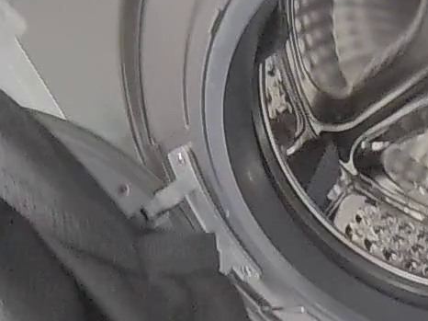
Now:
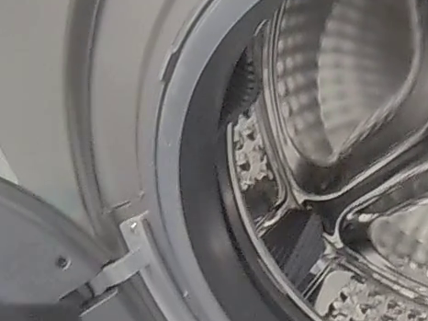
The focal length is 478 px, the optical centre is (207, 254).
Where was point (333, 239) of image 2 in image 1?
[348, 166]
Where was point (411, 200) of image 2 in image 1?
[420, 129]
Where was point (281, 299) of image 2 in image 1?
[309, 219]
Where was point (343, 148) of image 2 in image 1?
[357, 82]
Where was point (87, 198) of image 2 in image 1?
[137, 133]
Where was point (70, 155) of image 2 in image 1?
[121, 97]
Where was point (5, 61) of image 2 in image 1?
[57, 14]
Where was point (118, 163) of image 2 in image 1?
[166, 102]
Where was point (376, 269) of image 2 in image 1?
[387, 194]
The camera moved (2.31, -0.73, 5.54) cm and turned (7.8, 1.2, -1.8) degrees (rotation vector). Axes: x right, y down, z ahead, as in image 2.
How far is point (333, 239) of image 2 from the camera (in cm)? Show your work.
Match in image 1: (348, 166)
Lens distortion: small
With the camera's turn undone = (348, 166) rotated by (-7.8, -1.2, 1.8) degrees = (337, 237)
Shift in x = 337 - 333 = 4 px, too small to triangulate
Depth ≈ 59.9 cm
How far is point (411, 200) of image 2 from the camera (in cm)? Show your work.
Match in image 1: (420, 129)
Lens distortion: too large to triangulate
Depth ≈ 51.5 cm
